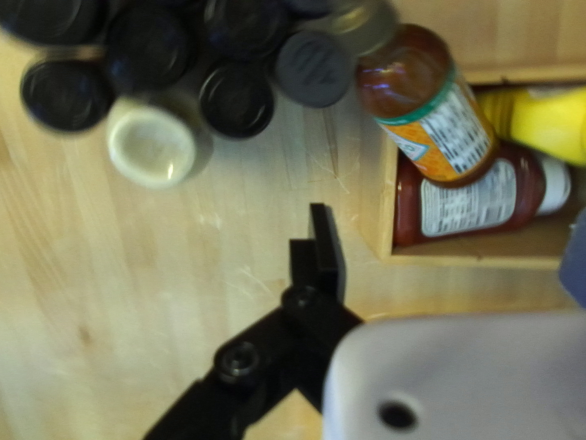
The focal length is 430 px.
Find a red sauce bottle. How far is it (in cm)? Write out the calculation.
Position in the image: (521, 191)
Edge pixels: (395, 201), (570, 181)
Size in pixels = sqrt((570 - 395)**2 + (201 - 181)**2) = 176 px
Real size ~ 14.5 cm
Distance from the camera = focal length * real size / size in pixels = 430 * 14.5 / 176 = 35.4 cm
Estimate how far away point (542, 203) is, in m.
0.348
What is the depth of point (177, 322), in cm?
41.4
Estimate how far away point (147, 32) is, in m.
0.226
